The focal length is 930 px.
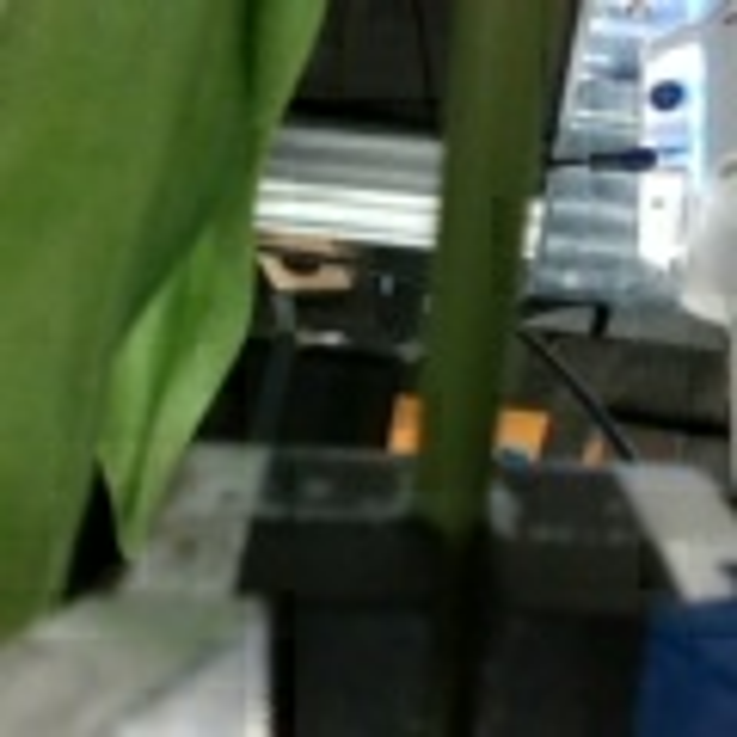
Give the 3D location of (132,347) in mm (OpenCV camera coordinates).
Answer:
(-29, -6, 102)

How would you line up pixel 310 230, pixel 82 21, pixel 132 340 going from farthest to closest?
pixel 310 230
pixel 132 340
pixel 82 21

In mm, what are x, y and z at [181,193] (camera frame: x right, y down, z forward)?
(-17, -16, 74)

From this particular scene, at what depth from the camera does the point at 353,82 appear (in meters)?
1.486

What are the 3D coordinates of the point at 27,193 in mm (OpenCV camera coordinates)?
(-28, -15, 70)

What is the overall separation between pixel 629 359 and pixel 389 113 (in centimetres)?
91.1

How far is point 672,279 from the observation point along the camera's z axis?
578mm

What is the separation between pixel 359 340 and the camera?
2117mm

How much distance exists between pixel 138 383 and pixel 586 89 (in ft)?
1.375

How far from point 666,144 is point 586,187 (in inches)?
3.60

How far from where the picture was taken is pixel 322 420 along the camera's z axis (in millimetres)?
2254

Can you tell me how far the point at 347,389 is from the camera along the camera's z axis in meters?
2.231

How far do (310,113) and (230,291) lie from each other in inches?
57.19

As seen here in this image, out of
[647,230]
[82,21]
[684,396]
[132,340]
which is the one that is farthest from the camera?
[684,396]

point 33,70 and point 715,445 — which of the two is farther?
point 715,445

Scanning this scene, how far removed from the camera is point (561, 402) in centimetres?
226.6

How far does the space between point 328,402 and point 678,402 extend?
32.26 inches

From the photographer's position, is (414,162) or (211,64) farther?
(414,162)

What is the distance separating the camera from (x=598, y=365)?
2.097 metres

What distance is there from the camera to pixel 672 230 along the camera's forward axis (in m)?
0.535

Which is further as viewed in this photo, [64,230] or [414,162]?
[414,162]

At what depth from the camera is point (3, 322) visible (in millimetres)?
73

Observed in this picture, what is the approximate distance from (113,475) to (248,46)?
5.5cm
